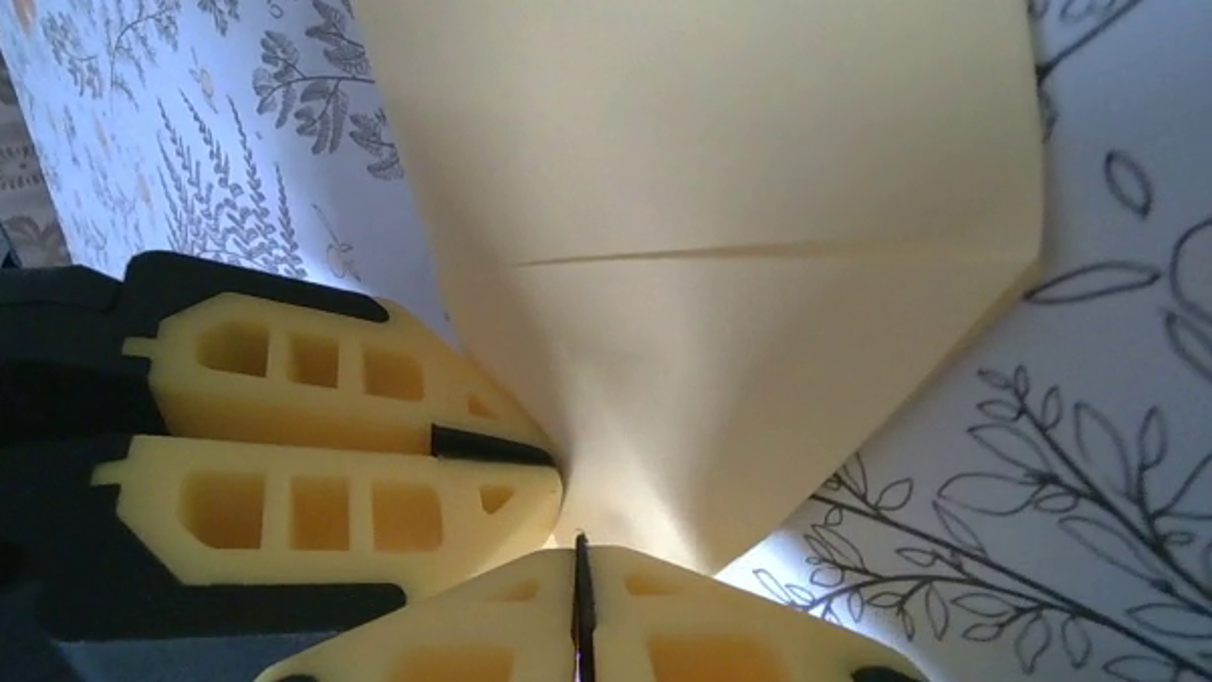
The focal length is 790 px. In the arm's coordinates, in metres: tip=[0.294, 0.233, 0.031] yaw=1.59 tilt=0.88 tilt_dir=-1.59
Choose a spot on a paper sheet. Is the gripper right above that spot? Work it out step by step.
Paper sheet: pixel (729, 142)
Going straight down, the gripper lands at: (689, 512)
Offset right in the image: about 0.002 m
Offset up in the image: about 0.050 m
Image right, in the arm's axes = (cos(yaw), sin(yaw)) = (cos(1.59), sin(1.59)) = (-0.019, 1.000)
Image up, in the arm's axes = (-sin(yaw), cos(yaw)) = (-1.000, -0.019)
Move = offset right * image right + offset up * image up = 0.002 * (-0.019, 1.000) + 0.050 * (-1.000, -0.019) = (-0.050, 0.001) m
Goal = tip + move = (0.294, 0.233) + (-0.050, 0.001) = (0.244, 0.234) m
Length of the move = sqrt((-0.050)^2 + 0.001^2) = 0.050 m
Lined up (within 0.02 m)? 0.050 >= 0.02, so no
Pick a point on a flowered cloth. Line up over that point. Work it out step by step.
Flowered cloth: pixel (164, 41)
Going straight down, the gripper lands at: (689, 512)
Offset right in the image: about -0.206 m
Offset up in the image: about 0.045 m
Image right, in the arm's axes = (cos(yaw), sin(yaw)) = (cos(1.59), sin(1.59)) = (-0.019, 1.000)
Image up, in the arm's axes = (-sin(yaw), cos(yaw)) = (-1.000, -0.019)
Move = offset right * image right + offset up * image up = -0.206 * (-0.019, 1.000) + 0.045 * (-1.000, -0.019) = (-0.041, -0.207) m
Goal = tip + move = (0.294, 0.233) + (-0.041, -0.207) = (0.253, 0.026) m
Length of the move = sqrt((-0.041)^2 + (-0.207)^2) = 0.211 m
Lined up before the move (within 0.02 m)? 0.211 >= 0.02, so no
